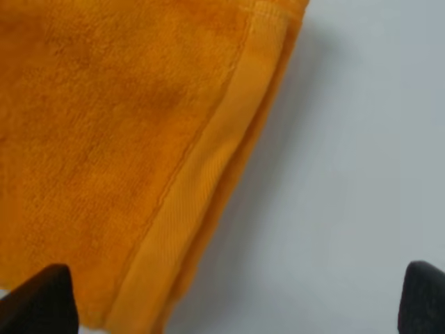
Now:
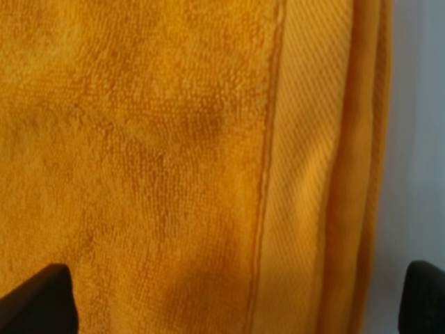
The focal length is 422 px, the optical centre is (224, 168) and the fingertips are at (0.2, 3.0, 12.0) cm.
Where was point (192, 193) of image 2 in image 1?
[126, 139]
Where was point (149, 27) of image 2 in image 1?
[145, 24]
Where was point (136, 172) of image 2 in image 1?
[88, 105]
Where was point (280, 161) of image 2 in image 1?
[204, 142]
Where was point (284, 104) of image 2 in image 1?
[220, 112]
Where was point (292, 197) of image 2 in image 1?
[202, 166]
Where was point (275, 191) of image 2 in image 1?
[193, 158]
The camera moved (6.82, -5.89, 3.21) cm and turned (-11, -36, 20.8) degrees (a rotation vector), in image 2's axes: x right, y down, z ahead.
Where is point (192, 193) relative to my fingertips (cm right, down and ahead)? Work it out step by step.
In image 1: (126, 139)
Lens distortion: small
With the camera's turn undone = (126, 139) rotated by (11, 36, -20.8) degrees = (377, 39)
Shift in x = 377 - 192 = 185 px
Pixels from centre = 377 - 224 = 153 px
Depth = (focal length * move right - pixels from centre * move ahead) / shift = (422 * 6.82 - 153 * 3.21) / 185 = (2878.04 - 491.13) / 185 = 2386.91 / 185 = 12.9 cm
Right of the camera = (x - centre x) * depth / focal length = (192 - 224) * 12.9 / 422 = -1.0 cm
Down from the camera = (y - centre y) * depth / focal length = (193 - 168) * 12.9 / 422 = 0.8 cm
Offset = (right, down, depth) - fingertips = (-1.0, 0.8, 12.9) - (0.2, 3.0, 12.0) = (-1.2, -2.2, 0.9) cm
Between the fingers? no
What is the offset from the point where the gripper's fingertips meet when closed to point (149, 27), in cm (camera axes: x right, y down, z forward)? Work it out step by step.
In image 1: (145, 24)
Lens distortion: small
With the camera's turn undone = (145, 24) rotated by (11, 36, -20.8) degrees = (351, -92)
Shift in x = 351 - 149 = 202 px
Pixels from centre = 351 - 224 = 127 px
Depth = (focal length * move right - pixels from centre * move ahead) / shift = (422 * 6.82 - 127 * 3.21) / 202 = (2878.04 - 407.67) / 202 = 2470.37 / 202 = 12.2 cm
Right of the camera = (x - centre x) * depth / focal length = (149 - 224) * 12.2 / 422 = -2.2 cm
Down from the camera = (y - centre y) * depth / focal length = (27 - 168) * 12.2 / 422 = -4.1 cm
Offset = (right, down, depth) - fingertips = (-2.2, -4.1, 12.2) - (0.2, 3.0, 12.0) = (-2.4, -7.1, 0.2) cm
Between the fingers? no
